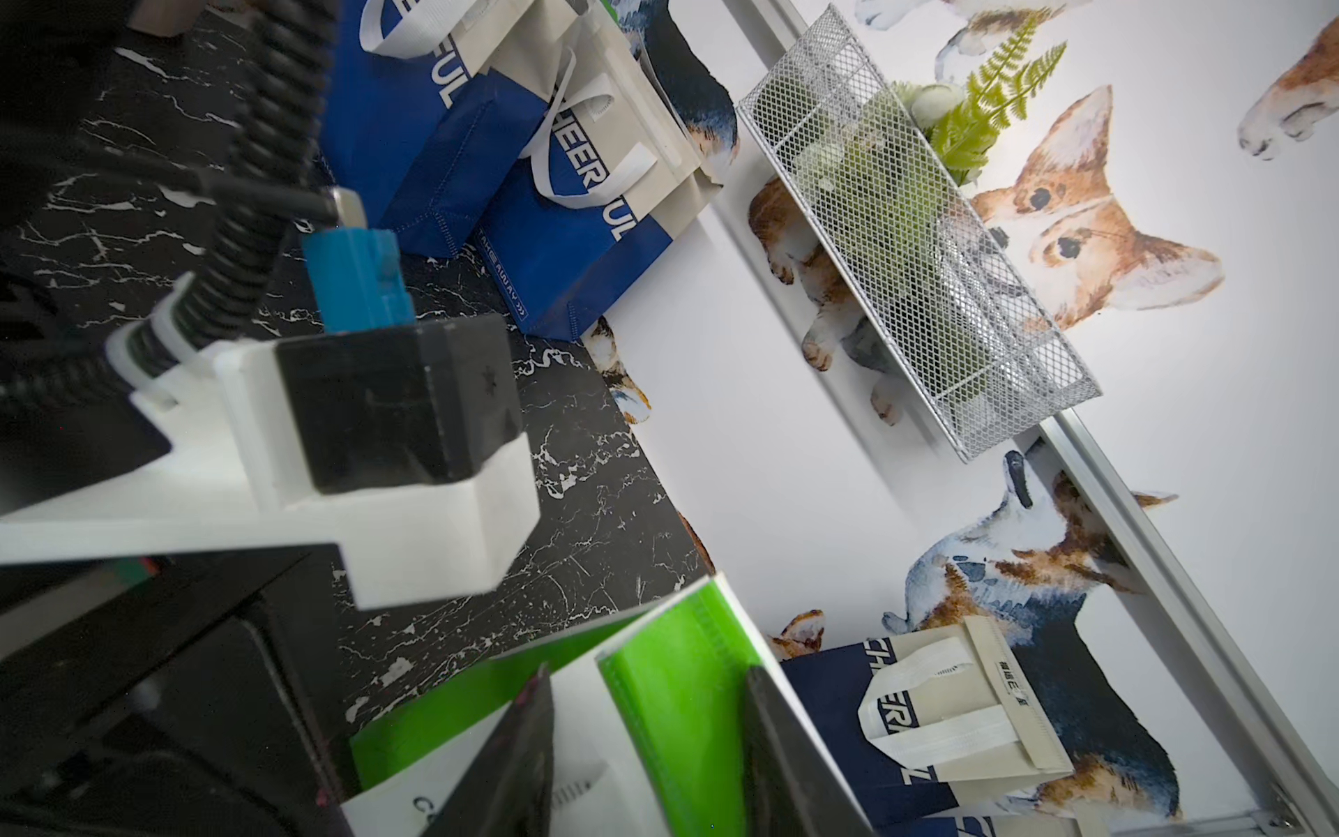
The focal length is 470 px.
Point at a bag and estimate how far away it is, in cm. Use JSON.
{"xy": [607, 190], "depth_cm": 49.1}
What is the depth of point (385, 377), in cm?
7.5
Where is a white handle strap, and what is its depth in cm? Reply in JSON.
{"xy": [639, 161], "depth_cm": 48.3}
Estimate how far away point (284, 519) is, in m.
0.078
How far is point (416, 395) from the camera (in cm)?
7.5
